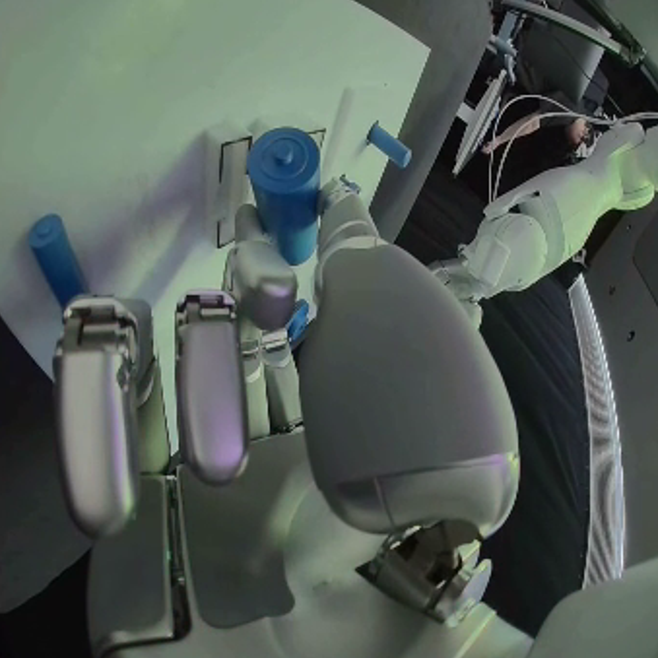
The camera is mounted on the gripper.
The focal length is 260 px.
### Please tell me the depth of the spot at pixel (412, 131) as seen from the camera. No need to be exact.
0.33 metres

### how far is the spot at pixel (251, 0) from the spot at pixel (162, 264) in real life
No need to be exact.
0.11 metres

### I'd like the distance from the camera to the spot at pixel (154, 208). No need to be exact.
0.10 metres

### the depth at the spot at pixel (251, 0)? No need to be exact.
0.07 metres

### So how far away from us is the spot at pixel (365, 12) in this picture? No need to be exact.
0.12 metres

